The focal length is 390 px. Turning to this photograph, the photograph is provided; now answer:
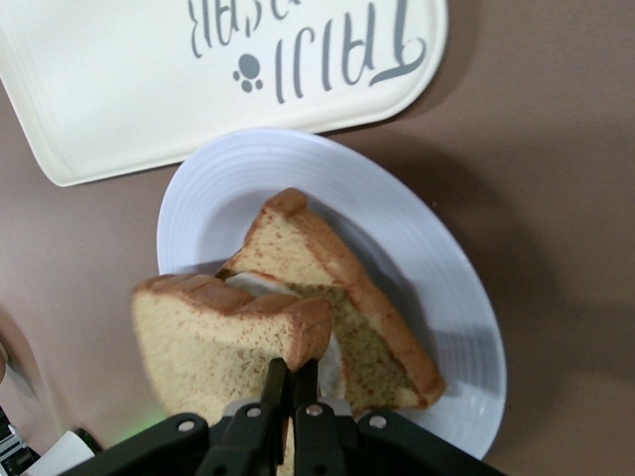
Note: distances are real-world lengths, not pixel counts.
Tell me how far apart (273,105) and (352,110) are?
0.161 ft

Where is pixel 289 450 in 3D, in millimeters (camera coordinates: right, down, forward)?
(-12, 85, 154)

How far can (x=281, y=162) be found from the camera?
0.581 feet

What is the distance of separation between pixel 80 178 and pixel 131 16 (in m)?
0.159

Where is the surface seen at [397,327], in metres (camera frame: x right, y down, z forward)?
(0.034, 0.038, 0.167)

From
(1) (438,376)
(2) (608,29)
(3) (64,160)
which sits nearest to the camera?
(2) (608,29)

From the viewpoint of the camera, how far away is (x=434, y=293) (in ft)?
0.520

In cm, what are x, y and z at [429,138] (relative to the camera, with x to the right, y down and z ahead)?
(4.8, -4.4, 16.7)

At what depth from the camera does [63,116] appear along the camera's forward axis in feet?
1.057

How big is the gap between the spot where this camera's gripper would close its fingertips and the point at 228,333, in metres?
0.034

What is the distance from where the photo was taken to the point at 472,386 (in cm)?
16.3

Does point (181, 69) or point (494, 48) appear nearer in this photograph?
point (494, 48)

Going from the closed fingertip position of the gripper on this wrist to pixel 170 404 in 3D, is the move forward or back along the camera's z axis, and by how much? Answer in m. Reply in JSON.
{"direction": "forward", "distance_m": 0.045}

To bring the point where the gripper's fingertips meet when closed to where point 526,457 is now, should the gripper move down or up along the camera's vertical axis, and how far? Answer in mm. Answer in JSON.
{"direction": "down", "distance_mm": 53}

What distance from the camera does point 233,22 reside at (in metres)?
0.198

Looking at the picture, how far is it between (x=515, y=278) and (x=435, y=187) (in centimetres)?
5.3

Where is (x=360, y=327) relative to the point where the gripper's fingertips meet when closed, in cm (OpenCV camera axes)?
(2.9, -2.1, 0.5)

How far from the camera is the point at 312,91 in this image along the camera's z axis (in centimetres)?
18.7

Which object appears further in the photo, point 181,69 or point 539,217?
point 181,69

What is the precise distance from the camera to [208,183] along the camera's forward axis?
20.9cm

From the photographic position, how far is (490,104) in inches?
5.89

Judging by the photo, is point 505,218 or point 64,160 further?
point 64,160

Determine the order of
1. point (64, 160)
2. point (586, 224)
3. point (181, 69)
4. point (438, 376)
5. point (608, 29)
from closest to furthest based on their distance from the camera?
point (608, 29) → point (586, 224) → point (438, 376) → point (181, 69) → point (64, 160)

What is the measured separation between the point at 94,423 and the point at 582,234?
0.735 meters

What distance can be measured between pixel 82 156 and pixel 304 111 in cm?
23.7

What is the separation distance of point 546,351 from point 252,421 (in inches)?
5.37

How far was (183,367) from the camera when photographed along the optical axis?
192 mm
